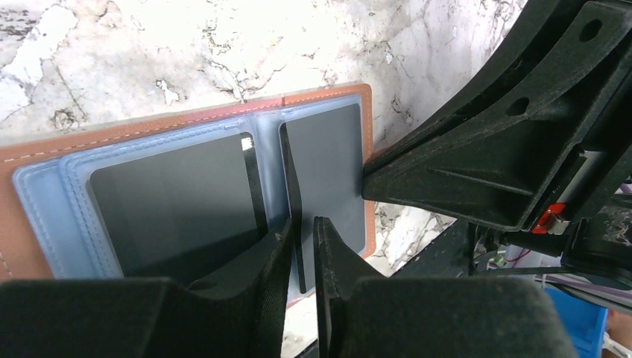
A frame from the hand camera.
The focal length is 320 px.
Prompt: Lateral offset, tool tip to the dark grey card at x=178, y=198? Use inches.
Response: left 1.7 in

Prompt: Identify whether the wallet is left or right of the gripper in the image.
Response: left

